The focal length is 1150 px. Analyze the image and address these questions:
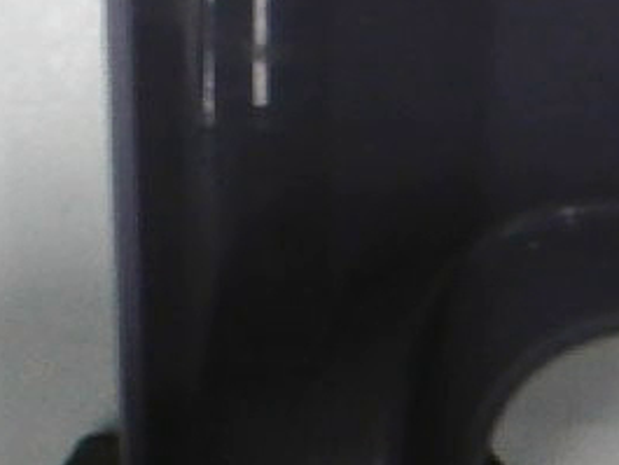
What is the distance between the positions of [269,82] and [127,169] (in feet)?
0.06

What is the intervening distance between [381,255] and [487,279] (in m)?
0.01

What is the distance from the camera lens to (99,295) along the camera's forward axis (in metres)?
0.12

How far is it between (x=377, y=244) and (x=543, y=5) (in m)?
0.03

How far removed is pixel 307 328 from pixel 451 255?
0.02m

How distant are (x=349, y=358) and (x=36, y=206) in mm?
36

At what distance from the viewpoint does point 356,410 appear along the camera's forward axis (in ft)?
0.40

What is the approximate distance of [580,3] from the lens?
0.358ft

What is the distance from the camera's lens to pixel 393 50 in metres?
0.11

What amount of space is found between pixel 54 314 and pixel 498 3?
0.06 m

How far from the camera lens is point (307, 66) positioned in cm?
11.1

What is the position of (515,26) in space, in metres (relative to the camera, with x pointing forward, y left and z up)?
(0.110, -0.019, 0.020)

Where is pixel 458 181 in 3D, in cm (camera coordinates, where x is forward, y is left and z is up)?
(11.5, -1.5, 0.5)

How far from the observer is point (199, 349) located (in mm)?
121

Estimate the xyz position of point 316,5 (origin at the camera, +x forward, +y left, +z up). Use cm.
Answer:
(10.9, -0.1, 2.1)

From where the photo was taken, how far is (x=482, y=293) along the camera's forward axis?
0.12 m

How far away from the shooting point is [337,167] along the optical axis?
4.48 inches

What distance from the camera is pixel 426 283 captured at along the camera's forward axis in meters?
0.12
